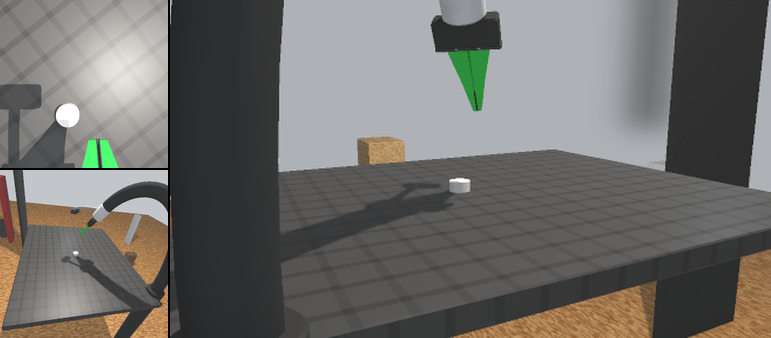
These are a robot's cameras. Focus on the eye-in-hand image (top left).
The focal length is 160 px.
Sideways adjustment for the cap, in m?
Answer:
left 0.035 m
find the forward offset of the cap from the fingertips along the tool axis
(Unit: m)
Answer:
0.101 m
